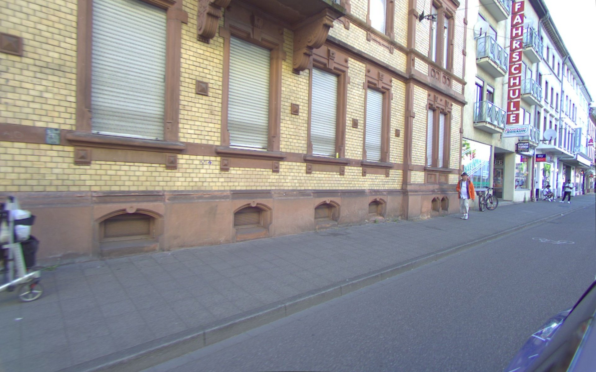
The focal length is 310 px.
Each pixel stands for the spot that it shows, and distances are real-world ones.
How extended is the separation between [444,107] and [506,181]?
37.7 ft

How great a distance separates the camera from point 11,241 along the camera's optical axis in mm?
2955

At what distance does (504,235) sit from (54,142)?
419 inches

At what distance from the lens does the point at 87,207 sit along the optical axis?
4.29 m

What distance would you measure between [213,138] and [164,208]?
1.49 m

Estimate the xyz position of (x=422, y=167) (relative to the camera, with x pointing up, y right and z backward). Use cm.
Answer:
(49, 451, -1078)

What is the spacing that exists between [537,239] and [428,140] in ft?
15.1

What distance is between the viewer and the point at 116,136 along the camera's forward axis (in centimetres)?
453

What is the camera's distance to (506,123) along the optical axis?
51.7 feet

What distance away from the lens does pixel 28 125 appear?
393 cm

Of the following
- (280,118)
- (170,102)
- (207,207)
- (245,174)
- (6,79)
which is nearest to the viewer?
(6,79)

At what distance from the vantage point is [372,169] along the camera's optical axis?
9.03m

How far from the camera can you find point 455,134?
1260 centimetres

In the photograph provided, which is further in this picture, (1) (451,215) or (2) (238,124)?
(1) (451,215)

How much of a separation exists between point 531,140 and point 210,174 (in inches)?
846

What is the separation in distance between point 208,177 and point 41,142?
2.40 metres

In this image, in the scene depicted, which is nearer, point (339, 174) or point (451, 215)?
point (339, 174)

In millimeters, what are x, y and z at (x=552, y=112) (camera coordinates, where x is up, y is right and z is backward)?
(5707, 21757, -25969)

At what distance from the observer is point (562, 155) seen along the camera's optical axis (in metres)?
29.2

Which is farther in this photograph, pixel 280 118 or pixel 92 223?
pixel 280 118

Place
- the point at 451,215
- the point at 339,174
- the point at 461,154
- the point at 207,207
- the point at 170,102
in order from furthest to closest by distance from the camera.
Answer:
1. the point at 461,154
2. the point at 451,215
3. the point at 339,174
4. the point at 207,207
5. the point at 170,102

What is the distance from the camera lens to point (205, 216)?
18.0ft

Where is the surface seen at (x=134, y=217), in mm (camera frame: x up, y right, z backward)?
(-545, -2555, -4934)
